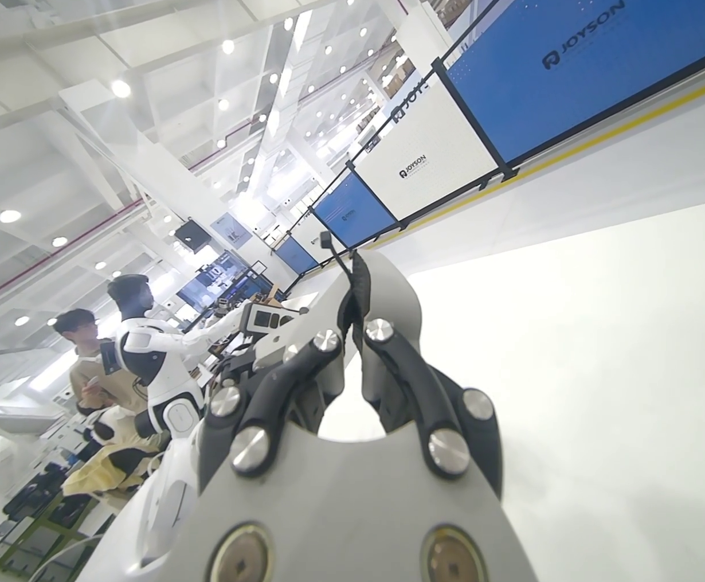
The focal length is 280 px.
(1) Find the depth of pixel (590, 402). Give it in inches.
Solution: 10.5
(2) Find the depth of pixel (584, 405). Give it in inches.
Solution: 10.6
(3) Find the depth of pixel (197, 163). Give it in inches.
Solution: 264.2
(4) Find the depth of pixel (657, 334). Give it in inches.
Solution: 10.3
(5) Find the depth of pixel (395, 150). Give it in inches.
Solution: 100.6
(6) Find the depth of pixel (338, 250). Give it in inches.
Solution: 173.5
